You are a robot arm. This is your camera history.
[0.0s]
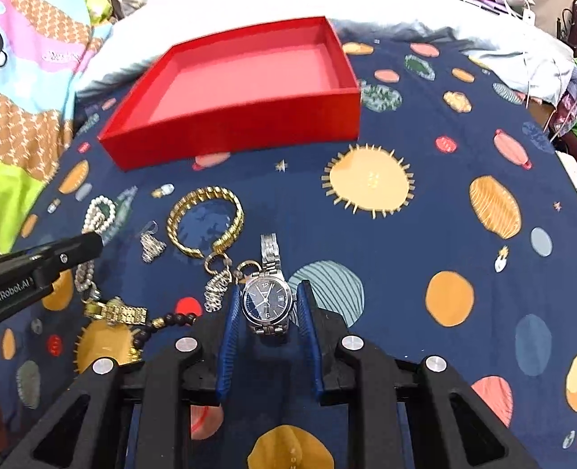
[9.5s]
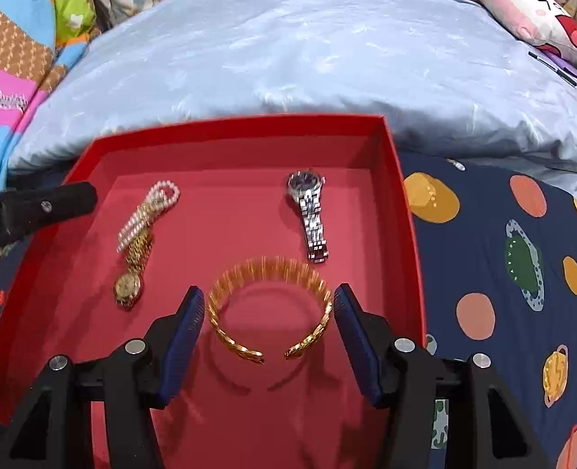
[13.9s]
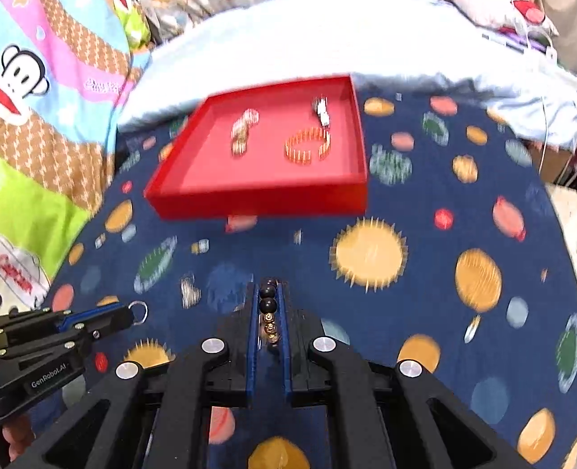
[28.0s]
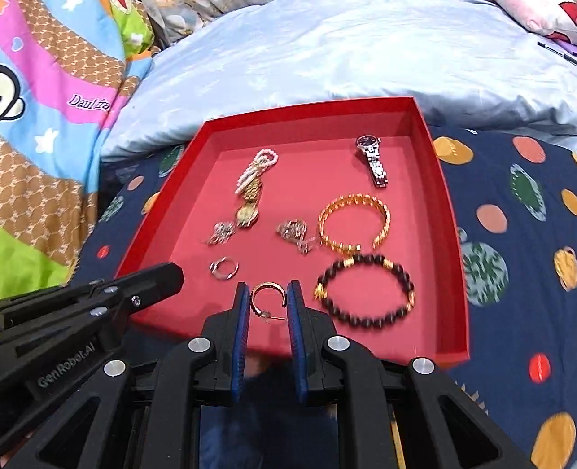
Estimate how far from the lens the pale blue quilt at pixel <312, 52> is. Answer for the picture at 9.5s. 255 millimeters
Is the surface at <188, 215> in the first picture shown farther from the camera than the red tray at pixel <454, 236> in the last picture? yes
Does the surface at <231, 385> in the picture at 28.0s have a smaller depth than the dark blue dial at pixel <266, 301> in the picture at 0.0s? yes
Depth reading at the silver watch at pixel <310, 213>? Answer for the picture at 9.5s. 168 millimeters
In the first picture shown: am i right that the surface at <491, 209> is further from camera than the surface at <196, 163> no
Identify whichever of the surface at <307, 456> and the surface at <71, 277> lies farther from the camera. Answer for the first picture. the surface at <71, 277>
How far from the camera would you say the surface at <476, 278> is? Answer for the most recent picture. 167 millimeters
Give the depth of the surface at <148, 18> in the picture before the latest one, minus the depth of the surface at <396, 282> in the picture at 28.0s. 584 millimeters
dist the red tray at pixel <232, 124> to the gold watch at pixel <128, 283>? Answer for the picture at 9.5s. 129 millimeters
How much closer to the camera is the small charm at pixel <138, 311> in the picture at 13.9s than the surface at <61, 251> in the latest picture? 79 millimeters
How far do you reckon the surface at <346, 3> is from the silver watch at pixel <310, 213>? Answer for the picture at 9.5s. 521 millimeters
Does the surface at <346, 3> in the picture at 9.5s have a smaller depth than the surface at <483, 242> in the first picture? no
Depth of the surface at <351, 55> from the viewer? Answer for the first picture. 311 millimeters
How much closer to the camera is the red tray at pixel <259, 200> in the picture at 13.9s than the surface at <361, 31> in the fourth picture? 155 millimeters
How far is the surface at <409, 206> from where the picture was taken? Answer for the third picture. 263 millimeters
